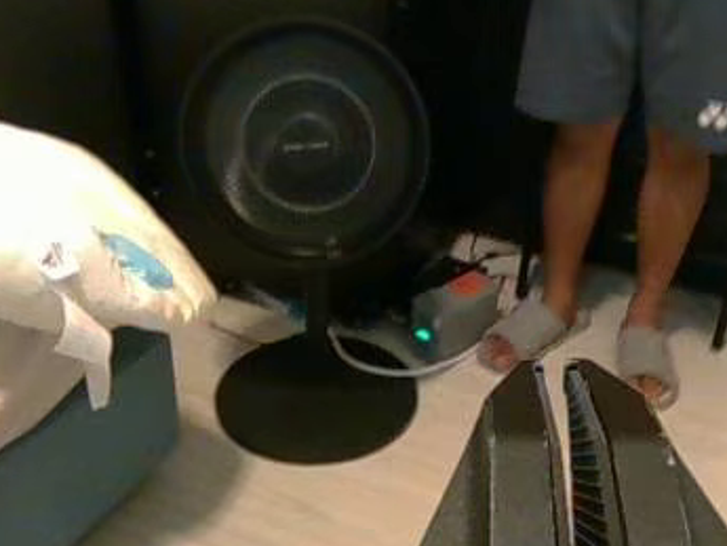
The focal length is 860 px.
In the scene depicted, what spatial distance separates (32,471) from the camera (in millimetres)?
1001

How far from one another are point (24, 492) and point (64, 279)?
0.984 ft

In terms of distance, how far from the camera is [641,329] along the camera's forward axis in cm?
150.6

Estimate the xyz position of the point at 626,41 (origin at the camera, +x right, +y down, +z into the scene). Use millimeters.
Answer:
(400, -353, 1257)

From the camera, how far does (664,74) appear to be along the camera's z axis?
1244 millimetres

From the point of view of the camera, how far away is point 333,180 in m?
1.21

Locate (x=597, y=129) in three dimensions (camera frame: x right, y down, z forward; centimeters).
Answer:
(38.6, -23.7, 137.1)

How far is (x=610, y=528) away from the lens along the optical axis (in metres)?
0.08

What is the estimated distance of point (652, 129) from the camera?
135.0 cm

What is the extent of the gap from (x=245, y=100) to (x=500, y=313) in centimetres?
70.1

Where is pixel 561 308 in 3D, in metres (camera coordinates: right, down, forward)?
(0.374, 0.066, 1.571)

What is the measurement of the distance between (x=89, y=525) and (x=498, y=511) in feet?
3.79

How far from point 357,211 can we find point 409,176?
90 mm

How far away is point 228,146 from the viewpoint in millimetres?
1192

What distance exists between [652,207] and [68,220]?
95.4 cm

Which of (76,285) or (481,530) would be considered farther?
(76,285)

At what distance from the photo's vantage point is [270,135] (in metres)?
1.19

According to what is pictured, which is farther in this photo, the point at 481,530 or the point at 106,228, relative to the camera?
the point at 106,228

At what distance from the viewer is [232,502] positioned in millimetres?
1256

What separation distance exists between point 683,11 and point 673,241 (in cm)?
41.7
